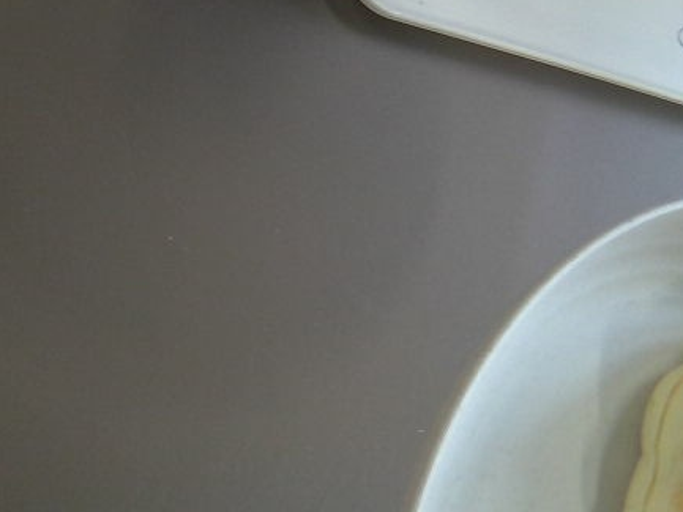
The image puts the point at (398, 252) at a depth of 365 millimeters.
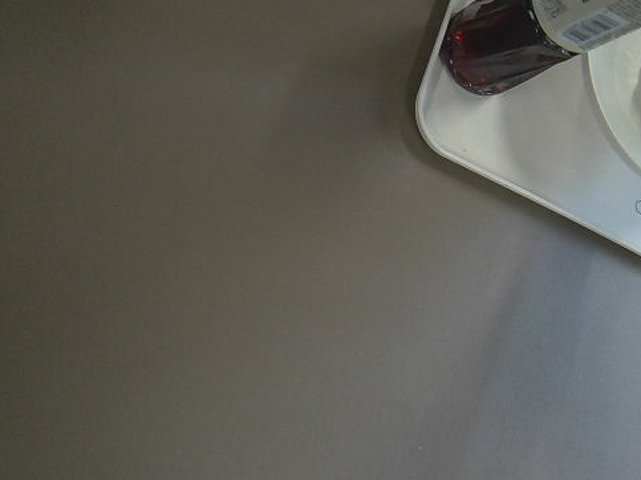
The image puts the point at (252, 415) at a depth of 389 millimeters.
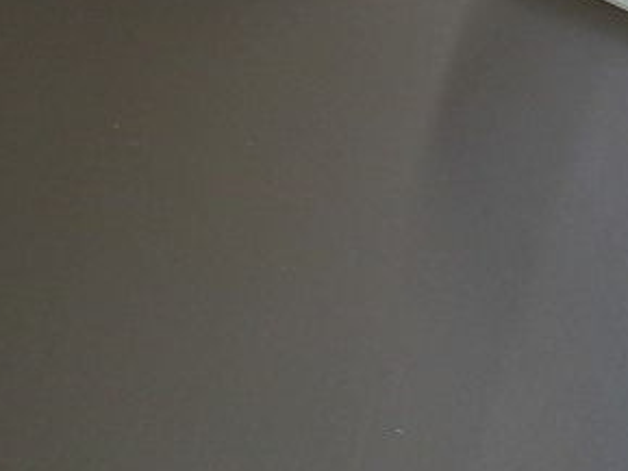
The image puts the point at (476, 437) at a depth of 419 millimeters.
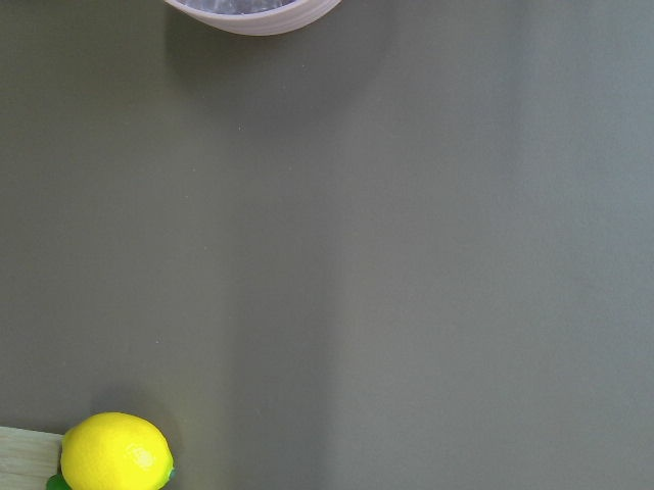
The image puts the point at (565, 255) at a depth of 370 millimeters.
